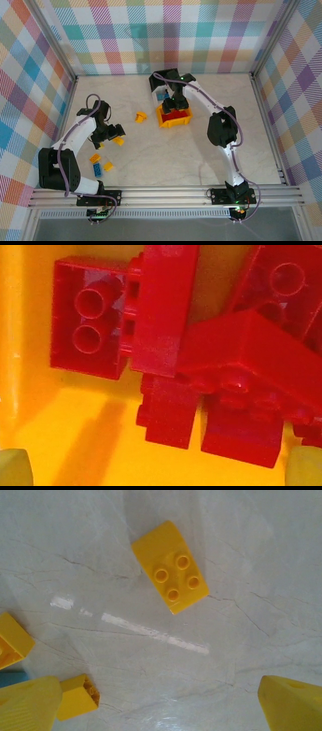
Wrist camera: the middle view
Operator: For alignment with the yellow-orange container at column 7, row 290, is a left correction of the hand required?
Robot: Yep
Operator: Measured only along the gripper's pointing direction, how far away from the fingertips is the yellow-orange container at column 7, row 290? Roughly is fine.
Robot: 6 cm
